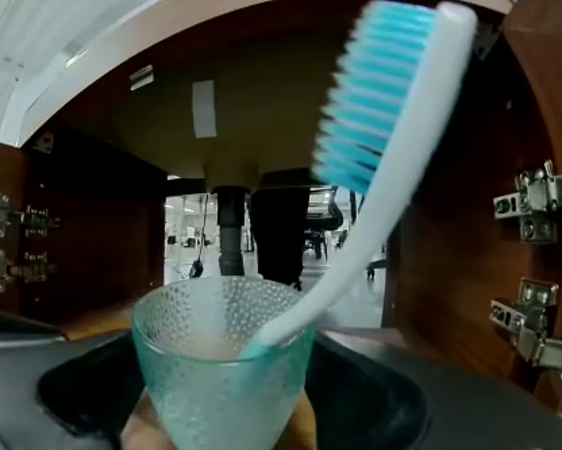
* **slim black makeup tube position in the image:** not visible
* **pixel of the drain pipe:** (228, 230)
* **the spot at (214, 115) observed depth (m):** 0.19
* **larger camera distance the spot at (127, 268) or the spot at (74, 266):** spot at (127, 268)
